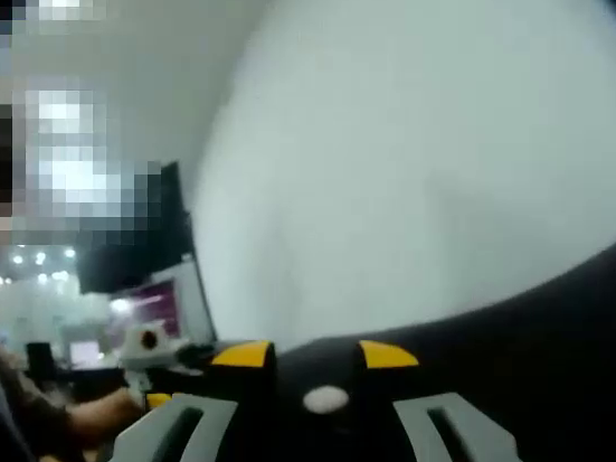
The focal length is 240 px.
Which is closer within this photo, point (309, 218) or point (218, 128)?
point (309, 218)

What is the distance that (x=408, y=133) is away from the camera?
504mm

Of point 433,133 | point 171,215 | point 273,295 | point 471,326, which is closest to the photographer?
point 471,326

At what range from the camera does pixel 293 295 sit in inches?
36.80

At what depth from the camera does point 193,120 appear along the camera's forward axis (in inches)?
58.39

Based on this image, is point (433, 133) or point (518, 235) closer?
point (518, 235)

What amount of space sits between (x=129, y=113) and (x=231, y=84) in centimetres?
76.4

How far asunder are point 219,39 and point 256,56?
431 mm

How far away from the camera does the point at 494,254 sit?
370 mm

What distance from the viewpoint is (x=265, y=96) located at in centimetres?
98.3

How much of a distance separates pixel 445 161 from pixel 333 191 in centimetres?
35.8

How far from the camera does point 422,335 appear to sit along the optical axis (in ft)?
1.352

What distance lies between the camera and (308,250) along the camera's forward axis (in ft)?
2.745

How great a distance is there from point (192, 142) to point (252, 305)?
1319 millimetres

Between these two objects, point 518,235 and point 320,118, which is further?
point 320,118

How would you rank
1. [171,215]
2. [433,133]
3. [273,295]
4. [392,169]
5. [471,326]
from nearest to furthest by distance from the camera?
[471,326] → [433,133] → [392,169] → [171,215] → [273,295]

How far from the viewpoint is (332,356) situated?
517 mm

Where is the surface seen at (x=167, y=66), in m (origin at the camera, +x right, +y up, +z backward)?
(-0.933, 1.077, -1.069)

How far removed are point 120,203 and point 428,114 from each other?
3.447ft

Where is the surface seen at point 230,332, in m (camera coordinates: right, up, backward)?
(-0.600, -0.783, -1.646)

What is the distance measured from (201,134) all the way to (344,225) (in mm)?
1506

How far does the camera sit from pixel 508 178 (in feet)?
1.080

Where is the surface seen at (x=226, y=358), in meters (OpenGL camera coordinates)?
(-0.033, -0.051, -0.081)
